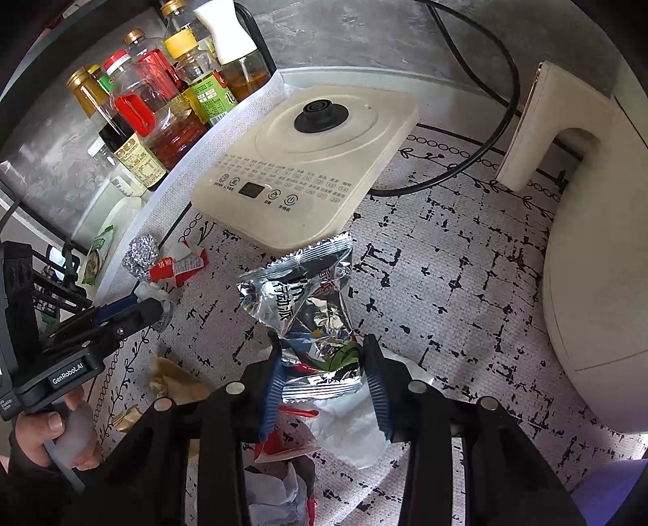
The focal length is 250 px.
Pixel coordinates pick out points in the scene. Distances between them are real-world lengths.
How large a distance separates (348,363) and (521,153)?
0.563 feet

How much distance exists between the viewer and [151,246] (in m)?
0.209

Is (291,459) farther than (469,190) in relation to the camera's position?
No

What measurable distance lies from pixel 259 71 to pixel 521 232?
34.4 cm

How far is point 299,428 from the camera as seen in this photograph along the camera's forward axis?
5.44 inches

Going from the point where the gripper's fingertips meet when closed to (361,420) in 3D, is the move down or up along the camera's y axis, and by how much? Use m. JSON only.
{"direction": "down", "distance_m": 0.044}

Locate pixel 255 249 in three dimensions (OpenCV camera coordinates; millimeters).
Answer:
(-57, -23, 201)

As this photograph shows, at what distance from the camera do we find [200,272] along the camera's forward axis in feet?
0.682

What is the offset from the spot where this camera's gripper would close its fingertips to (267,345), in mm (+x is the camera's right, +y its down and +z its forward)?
(-41, 11, 37)

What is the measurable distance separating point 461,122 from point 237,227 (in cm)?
24.6

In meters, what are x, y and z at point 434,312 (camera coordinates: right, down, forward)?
(0.070, 0.022, 0.146)

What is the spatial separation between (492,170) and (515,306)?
0.131 meters

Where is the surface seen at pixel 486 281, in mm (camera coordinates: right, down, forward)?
(111, 2, 144)

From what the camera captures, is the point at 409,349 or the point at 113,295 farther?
the point at 113,295

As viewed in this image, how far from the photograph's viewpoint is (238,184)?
20.2 centimetres

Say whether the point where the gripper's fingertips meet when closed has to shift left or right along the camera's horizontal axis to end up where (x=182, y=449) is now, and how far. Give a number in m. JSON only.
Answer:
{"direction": "left", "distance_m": 0.046}

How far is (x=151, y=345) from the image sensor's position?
0.192 meters

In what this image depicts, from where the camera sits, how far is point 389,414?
0.231 ft

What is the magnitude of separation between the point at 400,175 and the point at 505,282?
12.4 centimetres

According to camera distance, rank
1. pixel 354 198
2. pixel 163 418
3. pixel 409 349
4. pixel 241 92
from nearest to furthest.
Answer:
pixel 163 418 < pixel 409 349 < pixel 354 198 < pixel 241 92

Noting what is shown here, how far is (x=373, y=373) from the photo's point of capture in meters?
0.097

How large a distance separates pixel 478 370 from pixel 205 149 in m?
0.345

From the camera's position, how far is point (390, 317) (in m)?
0.153

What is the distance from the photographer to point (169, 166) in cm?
25.4

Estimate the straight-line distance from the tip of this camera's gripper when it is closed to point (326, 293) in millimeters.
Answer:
33

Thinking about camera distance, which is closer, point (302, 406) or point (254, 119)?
point (302, 406)

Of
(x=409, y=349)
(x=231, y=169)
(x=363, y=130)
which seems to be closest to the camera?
(x=409, y=349)
